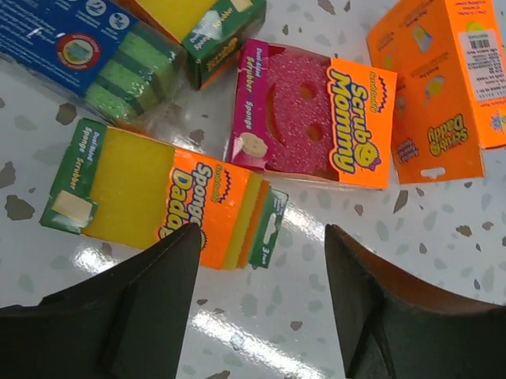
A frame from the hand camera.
fingertips to the boxy orange sponge pack at (313,113) - 14.5 centimeters.
fingertips → the orange Sponge Daddy pack at (439,39) - 19.8 centimeters.
